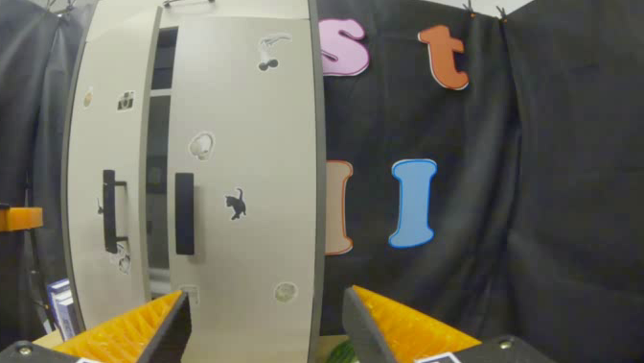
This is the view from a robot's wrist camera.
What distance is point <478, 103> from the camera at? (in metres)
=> Roughly 1.015 m.
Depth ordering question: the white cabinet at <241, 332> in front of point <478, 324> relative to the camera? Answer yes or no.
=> yes
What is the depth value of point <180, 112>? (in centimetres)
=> Depth: 48.2 cm.
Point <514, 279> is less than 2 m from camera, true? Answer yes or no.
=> yes
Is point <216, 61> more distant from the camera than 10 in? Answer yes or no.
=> yes
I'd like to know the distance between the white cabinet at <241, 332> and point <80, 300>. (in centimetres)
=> Around 35.8 cm, point to point.
